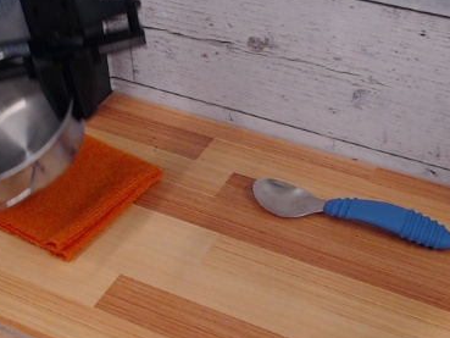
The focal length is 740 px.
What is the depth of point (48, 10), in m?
0.403
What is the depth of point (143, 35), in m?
0.441
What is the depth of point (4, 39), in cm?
41.3
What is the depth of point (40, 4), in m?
0.399
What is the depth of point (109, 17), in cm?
42.1
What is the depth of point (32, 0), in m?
0.396
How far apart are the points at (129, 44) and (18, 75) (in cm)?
6.8
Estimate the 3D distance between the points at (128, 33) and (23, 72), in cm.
6.6
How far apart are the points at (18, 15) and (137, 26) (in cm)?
6.8
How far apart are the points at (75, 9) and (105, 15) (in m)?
0.020
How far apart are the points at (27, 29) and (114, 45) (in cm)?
5.1
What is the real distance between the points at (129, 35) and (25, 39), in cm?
6.2
